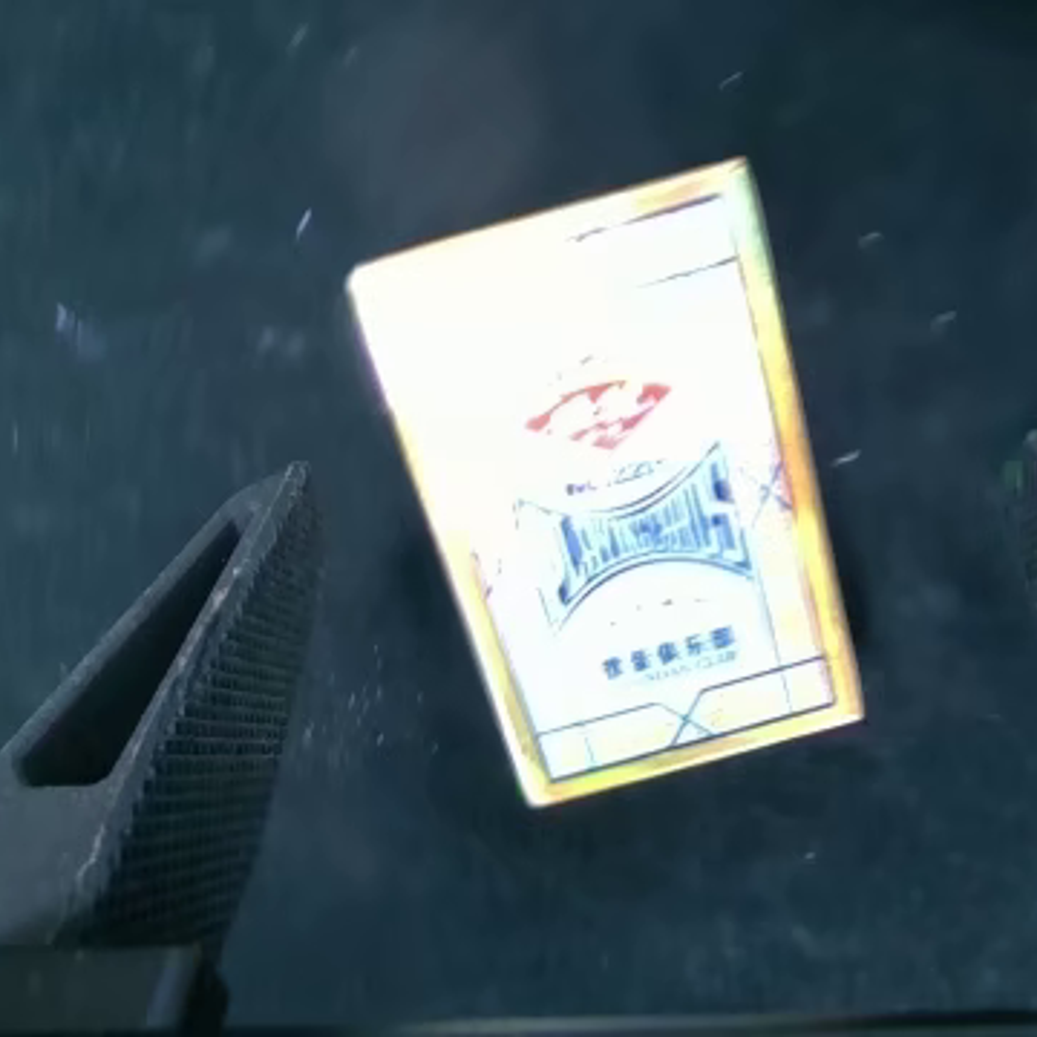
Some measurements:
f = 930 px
> To pick up the yellow-edged card box, how wide is it across in inches?
2.4 inches
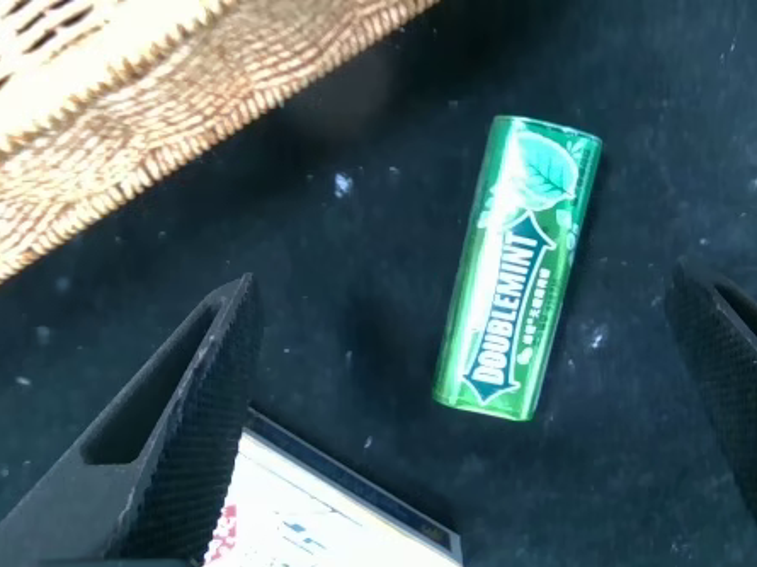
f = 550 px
> To pick up the green Doublemint gum pack, how wide is it across in inches?
1.2 inches
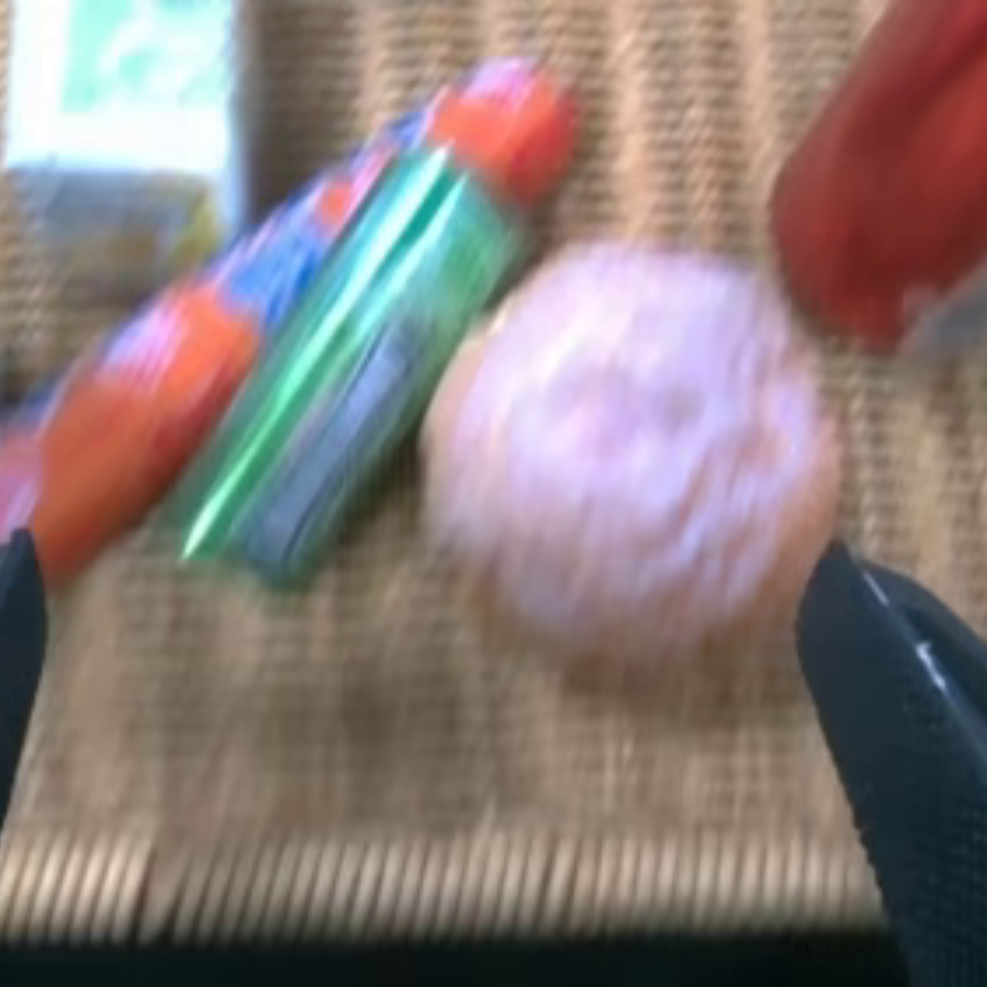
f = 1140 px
> To pick up the round pink bun, how wide is it across in inches?
2.7 inches
